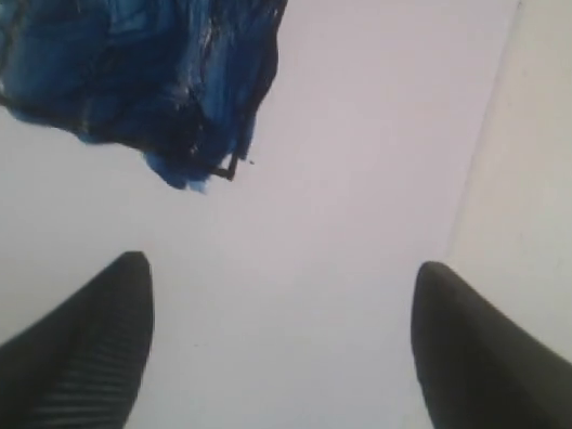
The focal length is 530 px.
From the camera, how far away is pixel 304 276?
0.187 m

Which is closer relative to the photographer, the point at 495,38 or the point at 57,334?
the point at 57,334

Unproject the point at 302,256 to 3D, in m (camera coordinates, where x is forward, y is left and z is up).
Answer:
(0.187, -0.006, -0.014)

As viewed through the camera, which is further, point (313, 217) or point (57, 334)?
point (313, 217)

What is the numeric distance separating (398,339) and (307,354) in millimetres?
32

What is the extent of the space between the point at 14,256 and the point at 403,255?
132 mm

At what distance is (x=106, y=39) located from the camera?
184 mm

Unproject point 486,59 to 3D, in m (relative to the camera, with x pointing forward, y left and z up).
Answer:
(0.195, -0.074, 0.058)

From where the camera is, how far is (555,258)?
0.193m

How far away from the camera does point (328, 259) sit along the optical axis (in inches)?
7.39

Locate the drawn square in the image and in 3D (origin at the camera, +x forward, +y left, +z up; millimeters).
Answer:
[132,54], at (184, 53, 55)

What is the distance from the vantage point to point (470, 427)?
3.63 inches

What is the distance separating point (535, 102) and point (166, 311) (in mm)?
152

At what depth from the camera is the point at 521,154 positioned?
0.194 meters

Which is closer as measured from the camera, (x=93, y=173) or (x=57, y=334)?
(x=57, y=334)

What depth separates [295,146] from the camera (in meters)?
0.188

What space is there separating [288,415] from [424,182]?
93 millimetres

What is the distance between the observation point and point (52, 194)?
0.182m
